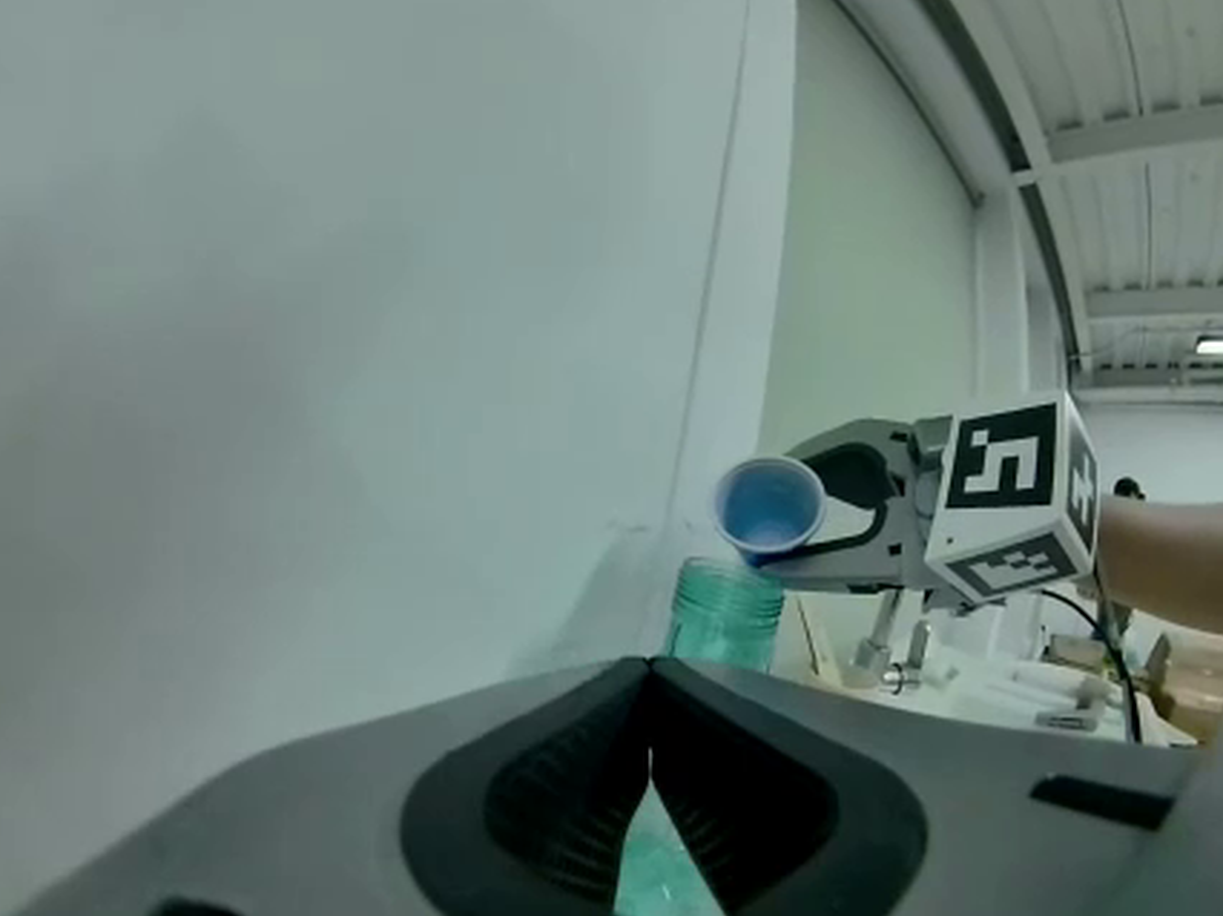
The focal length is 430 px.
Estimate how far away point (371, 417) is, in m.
0.228
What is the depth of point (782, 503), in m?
0.294
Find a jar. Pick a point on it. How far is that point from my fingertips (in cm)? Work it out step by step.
Where the fingertips would meet: pixel (670, 646), depth ≈ 11.0 cm
Jar: pixel (727, 613), depth ≈ 22.6 cm
Ahead = object depth - fingertip depth = 22.6 - 11.0 = 11.6 cm
Right of the fingertips ≈ 4.0 cm
Down from the fingertips ≈ 3.8 cm
Total distance = √(ahead² + right² + down²) = √(11.6² + 4.0² + 3.8²) = 12.8 cm
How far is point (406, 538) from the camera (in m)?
0.241
